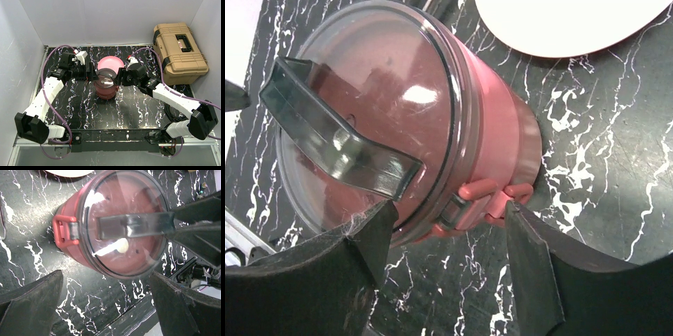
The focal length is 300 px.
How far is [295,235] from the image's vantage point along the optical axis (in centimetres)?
48.3

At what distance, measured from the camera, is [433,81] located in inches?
5.89

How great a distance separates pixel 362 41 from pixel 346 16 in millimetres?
18

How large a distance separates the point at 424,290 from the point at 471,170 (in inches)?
10.15

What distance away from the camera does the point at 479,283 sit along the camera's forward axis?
326 mm

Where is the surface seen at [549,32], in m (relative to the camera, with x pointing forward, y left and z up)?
(0.284, -0.095, 0.129)

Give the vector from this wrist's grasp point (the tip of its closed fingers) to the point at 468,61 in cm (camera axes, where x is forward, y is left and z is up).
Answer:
(0.3, -1.1, 7.3)

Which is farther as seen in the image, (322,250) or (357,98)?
(357,98)

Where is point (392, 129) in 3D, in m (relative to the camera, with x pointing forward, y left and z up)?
(0.159, 0.029, 0.020)

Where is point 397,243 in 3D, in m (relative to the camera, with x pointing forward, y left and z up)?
(0.161, 0.027, -0.040)

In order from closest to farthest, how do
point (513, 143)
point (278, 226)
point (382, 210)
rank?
point (382, 210) → point (513, 143) → point (278, 226)

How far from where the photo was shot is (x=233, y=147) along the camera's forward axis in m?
0.590

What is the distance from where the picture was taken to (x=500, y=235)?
1.036 feet

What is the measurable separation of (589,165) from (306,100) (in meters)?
0.239

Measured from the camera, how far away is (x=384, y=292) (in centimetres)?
39.0

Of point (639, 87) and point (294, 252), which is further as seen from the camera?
point (639, 87)

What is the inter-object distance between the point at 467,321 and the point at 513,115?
0.801 ft

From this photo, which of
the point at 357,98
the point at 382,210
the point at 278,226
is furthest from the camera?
the point at 278,226

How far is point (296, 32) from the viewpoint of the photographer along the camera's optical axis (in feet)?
1.656

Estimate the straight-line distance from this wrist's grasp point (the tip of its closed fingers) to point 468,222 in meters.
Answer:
0.023

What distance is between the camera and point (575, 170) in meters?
0.282

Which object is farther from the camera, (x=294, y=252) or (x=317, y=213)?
(x=317, y=213)

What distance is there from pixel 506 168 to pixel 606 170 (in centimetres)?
13.4

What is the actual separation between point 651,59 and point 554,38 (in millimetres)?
86

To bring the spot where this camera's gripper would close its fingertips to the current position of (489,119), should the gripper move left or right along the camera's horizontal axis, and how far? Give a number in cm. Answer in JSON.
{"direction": "right", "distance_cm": 2.2}

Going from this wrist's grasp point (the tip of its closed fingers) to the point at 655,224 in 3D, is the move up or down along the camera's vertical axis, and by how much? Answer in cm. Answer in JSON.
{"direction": "down", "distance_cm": 2.9}

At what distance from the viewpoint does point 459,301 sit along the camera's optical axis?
0.337m
